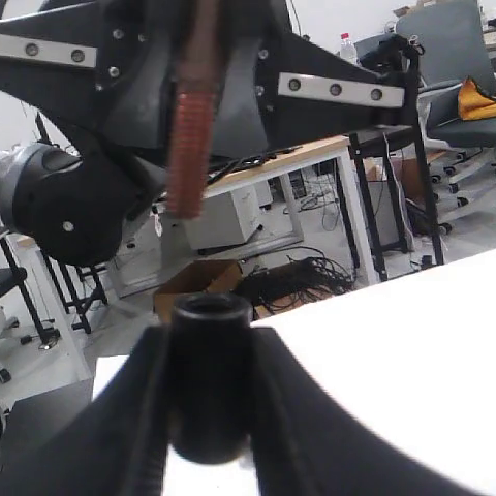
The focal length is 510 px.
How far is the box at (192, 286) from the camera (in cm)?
228.4
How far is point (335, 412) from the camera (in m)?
0.081
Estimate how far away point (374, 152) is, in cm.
202.5
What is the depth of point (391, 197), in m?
2.397
